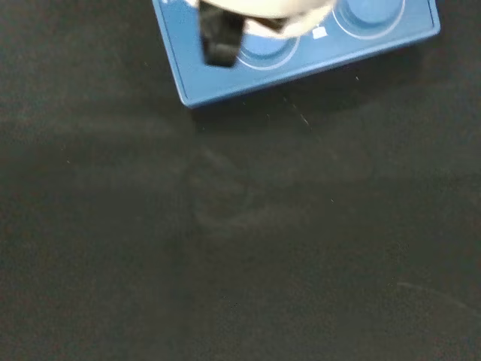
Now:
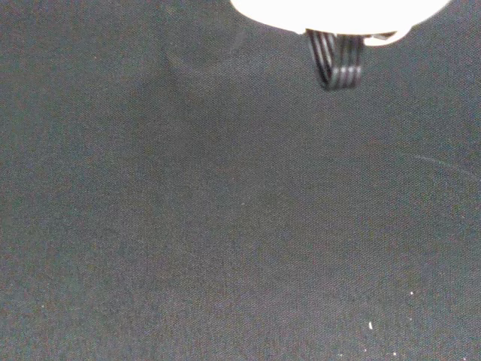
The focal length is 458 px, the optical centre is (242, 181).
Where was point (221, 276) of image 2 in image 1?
out of view
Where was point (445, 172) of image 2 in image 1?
[420, 295]
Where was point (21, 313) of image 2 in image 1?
out of view
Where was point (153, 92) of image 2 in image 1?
[178, 241]
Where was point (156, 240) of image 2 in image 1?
out of view
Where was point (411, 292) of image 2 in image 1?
out of view
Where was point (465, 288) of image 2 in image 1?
out of view
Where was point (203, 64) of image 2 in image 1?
[216, 217]
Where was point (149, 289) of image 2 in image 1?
out of view
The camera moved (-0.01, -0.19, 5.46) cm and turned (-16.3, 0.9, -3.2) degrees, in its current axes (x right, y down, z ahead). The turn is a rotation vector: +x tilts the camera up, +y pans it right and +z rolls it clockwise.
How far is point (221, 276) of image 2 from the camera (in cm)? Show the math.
Same point in image 1: out of view, so can't triangulate
Depth by eye ~ 22.0 cm
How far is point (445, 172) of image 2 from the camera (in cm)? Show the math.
Same point in image 1: (420, 295)
Lens distortion: small
With the camera's turn undone = (420, 295) rotated by (16.3, -0.9, 3.2) degrees = (403, 171)
Shift in x = 403 - 445 = -42 px
Pixels from centre = 403 - 242 = 161 px
Depth = (focal length * move right - pixels from centre * move ahead) / shift = (458 * (-0.01) - 161 * 5.46) / (-42) = (-4.58 - 879.06) / (-42) = -883.64 / (-42) = 21.0 cm
